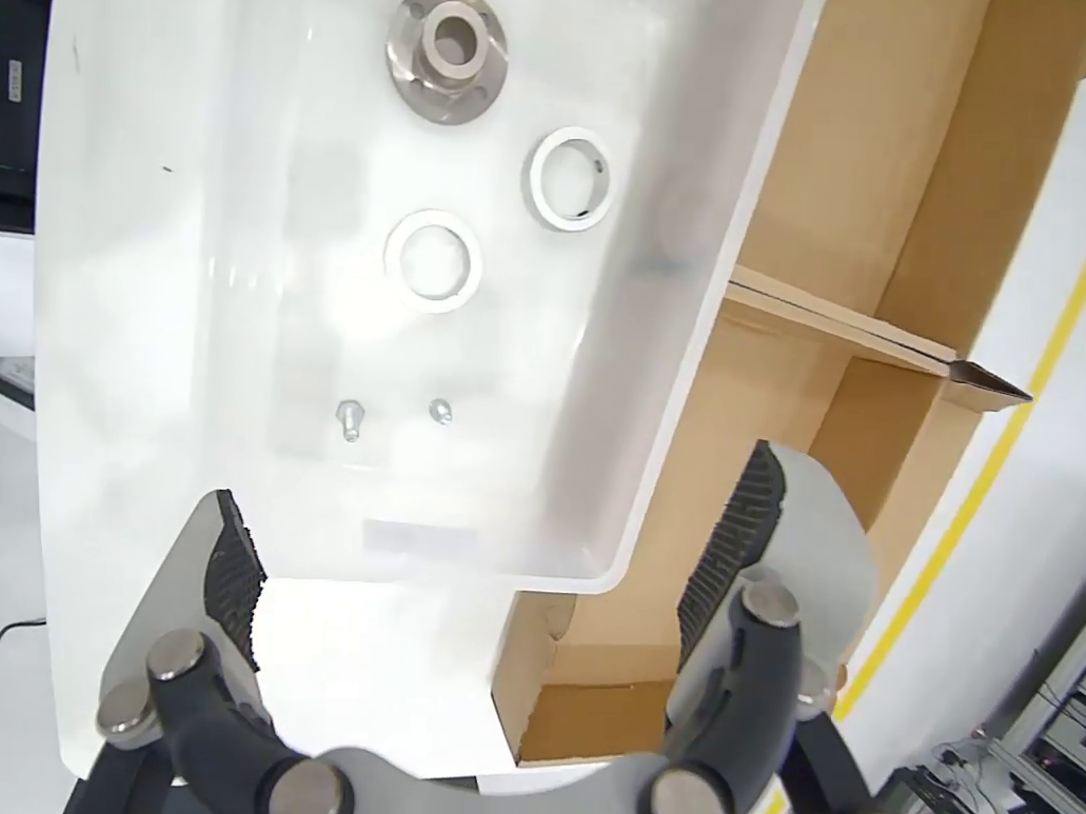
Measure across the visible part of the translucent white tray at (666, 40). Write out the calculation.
Actual size ≈ 23.9 cm
Edge pixels: (205, 231), (732, 259)
Size in pixels = sqrt((732 - 205)^2 + (259 - 231)^2) = 528 px
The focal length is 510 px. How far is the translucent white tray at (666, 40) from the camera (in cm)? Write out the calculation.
Depth = focal length * actual size / size in pixels = 510 * 23.9 / 528 = 23.1 cm
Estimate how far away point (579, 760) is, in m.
0.349
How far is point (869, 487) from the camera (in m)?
0.347
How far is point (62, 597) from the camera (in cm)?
28.2
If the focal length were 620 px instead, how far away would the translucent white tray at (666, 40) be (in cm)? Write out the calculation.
Depth = focal length * actual size / size in pixels = 620 * 23.9 / 528 = 28.1 cm
